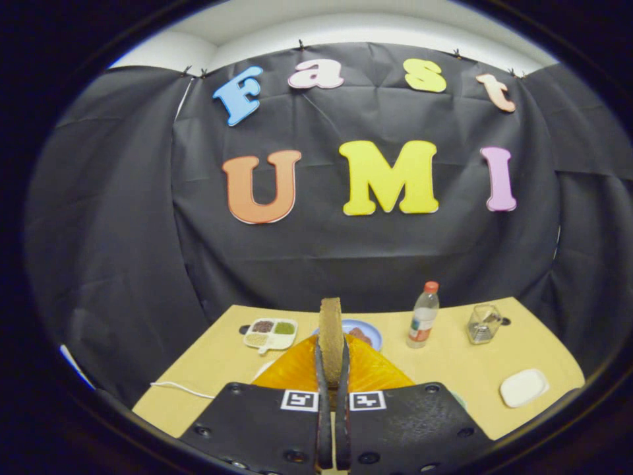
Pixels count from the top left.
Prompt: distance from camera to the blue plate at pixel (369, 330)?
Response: 57.2 cm

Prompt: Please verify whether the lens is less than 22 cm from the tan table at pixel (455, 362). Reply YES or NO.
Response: NO

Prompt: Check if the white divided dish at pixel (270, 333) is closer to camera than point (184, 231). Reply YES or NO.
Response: YES

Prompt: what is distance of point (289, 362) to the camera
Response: 9.6 cm

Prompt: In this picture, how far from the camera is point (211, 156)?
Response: 79.1 cm

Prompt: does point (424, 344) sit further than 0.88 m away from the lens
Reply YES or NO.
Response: NO

